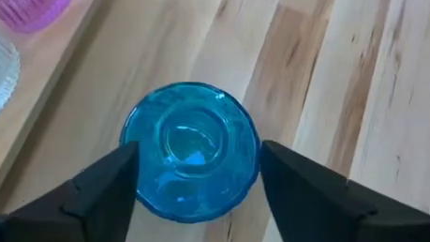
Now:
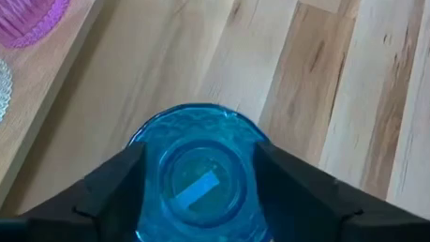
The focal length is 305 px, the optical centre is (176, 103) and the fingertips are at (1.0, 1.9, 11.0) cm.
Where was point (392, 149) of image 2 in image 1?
[356, 135]
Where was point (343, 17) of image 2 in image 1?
[317, 19]
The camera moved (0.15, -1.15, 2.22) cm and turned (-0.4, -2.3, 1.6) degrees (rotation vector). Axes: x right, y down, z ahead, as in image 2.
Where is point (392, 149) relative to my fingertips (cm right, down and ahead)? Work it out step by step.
Same point in image 1: (356, 135)
Lens distortion: small
With the camera's turn undone = (356, 135) rotated by (0.4, 2.3, -1.6) degrees = (374, 128)
Parallax in y = 128 - 149 = -21 px
Pixels from centre = 128 - 103 = 25 px
Depth = (focal length * move down - pixels from centre * move ahead) / parallax = (305 * (-1.15) - 25 * 2.22) / (-21) = (-350.75 - 55.5) / (-21) = -406.25 / (-21) = 19.3 cm
Right of the camera: about 13.9 cm
Down from the camera: about 3.0 cm
From the fingertips = (right, down, depth) - fingertips = (13.9, 3.0, 19.3) - (1.0, 1.9, 11.0) = (12.9, 1.1, 8.3) cm
Between the fingers? no
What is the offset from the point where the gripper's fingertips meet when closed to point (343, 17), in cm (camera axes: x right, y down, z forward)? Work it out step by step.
Same point in image 1: (317, 19)
Lens distortion: small
With the camera's turn undone = (317, 19) rotated by (0.4, 2.3, -1.6) degrees = (330, 11)
Parallax in x = 330 - 343 = -13 px
Pixels from centre = 330 - 176 = 154 px
Depth = (focal length * move right - pixels from centre * move ahead) / parallax = (305 * 0.15 - 154 * 2.22) / (-13) = (45.75 - 341.88) / (-13) = -296.13 / (-13) = 22.8 cm
Right of the camera = (x - centre x) * depth / focal length = (343 - 176) * 22.8 / 305 = 12.5 cm
Down from the camera = (y - centre y) * depth / focal length = (17 - 103) * 22.8 / 305 = -6.4 cm
From the fingertips = (right, down, depth) - fingertips = (12.5, -6.4, 22.8) - (1.0, 1.9, 11.0) = (11.5, -8.3, 11.8) cm
Between the fingers? no
